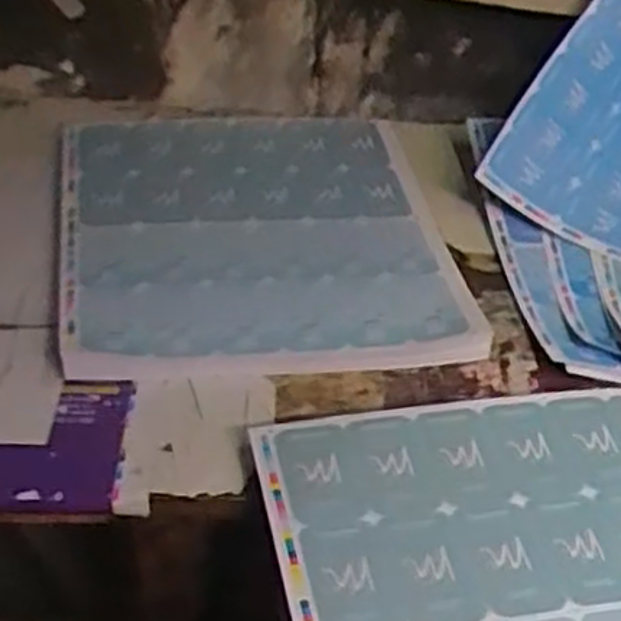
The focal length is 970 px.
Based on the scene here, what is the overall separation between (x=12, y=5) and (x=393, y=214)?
0.546 metres

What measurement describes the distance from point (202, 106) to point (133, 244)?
1.069 ft

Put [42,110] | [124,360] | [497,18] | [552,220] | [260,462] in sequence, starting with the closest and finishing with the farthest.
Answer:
[260,462]
[124,360]
[552,220]
[497,18]
[42,110]

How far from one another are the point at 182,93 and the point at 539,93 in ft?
1.497

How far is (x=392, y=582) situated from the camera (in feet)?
2.059

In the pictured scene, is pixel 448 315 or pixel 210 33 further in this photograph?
pixel 210 33

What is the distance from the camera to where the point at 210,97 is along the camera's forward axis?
3.998 ft

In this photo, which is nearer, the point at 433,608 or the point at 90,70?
the point at 433,608

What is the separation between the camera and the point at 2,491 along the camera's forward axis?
2.369 ft

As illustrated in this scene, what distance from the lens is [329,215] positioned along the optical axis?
3.293ft

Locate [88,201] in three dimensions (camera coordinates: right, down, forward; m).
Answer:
(-0.226, -0.111, 1.008)

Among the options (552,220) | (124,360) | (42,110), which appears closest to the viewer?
(124,360)

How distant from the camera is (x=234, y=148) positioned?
43.06 inches

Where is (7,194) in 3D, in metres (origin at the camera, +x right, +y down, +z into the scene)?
(-0.324, -0.124, 1.061)

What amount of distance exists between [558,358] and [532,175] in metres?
0.265

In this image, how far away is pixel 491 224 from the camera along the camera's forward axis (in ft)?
3.377

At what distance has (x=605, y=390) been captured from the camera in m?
0.804

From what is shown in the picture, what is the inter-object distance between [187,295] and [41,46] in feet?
1.702

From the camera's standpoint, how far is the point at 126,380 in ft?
2.650

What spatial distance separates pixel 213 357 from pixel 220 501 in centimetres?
14.0

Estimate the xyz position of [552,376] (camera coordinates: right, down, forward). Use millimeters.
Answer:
(212, 58, 843)

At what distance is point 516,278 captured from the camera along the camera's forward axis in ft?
3.219

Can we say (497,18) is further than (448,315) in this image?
Yes
